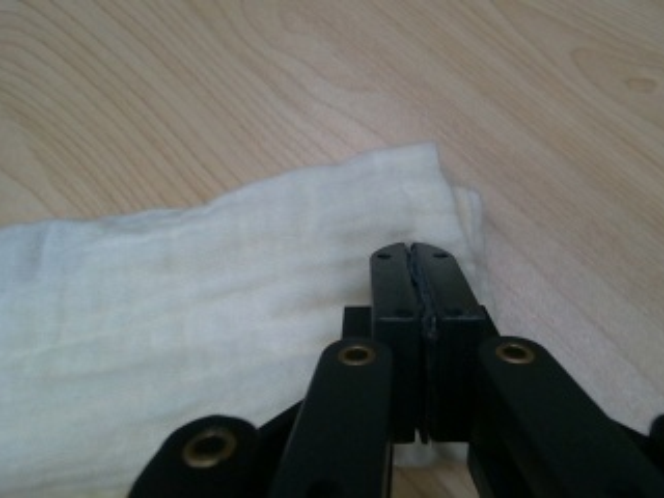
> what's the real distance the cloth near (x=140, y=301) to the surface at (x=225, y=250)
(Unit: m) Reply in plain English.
Going straight from the cloth near (x=140, y=301) to the surface at (x=225, y=250) covers 0.027 meters.
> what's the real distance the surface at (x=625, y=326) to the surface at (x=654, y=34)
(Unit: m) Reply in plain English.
Going straight from the surface at (x=625, y=326) to the surface at (x=654, y=34) covers 0.105 meters.
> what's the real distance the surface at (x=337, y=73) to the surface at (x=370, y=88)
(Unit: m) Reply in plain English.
Going straight from the surface at (x=337, y=73) to the surface at (x=370, y=88) covers 0.013 meters.
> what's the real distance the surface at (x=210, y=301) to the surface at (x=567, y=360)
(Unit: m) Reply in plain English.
Going straight from the surface at (x=210, y=301) to the surface at (x=567, y=360) covers 0.085 meters.
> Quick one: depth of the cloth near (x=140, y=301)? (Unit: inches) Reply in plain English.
The camera sees the cloth near (x=140, y=301) at a depth of 4.1 inches.
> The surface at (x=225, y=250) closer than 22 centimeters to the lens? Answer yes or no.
yes
